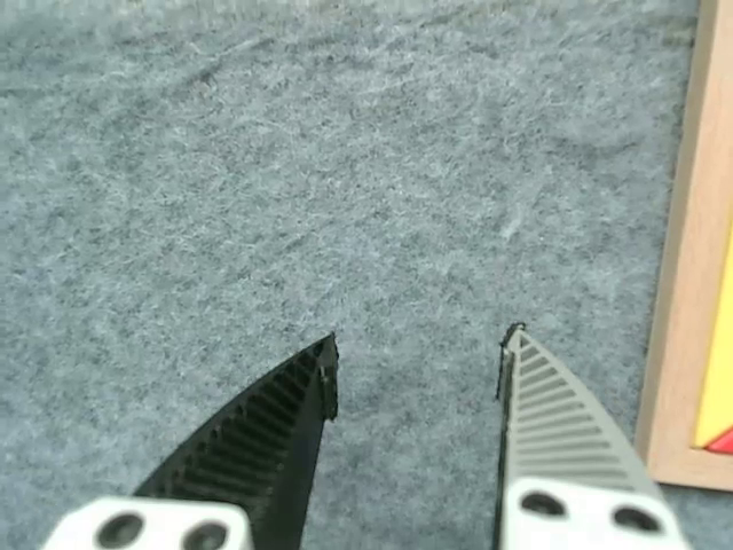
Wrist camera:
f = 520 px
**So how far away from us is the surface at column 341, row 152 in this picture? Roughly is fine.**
About 13 cm.

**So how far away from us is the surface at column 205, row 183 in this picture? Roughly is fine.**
About 14 cm.

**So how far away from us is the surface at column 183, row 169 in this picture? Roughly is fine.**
About 14 cm.

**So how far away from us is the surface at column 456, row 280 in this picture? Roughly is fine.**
About 13 cm.

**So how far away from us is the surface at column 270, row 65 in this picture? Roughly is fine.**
About 13 cm.

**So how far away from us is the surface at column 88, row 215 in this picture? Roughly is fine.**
About 14 cm.

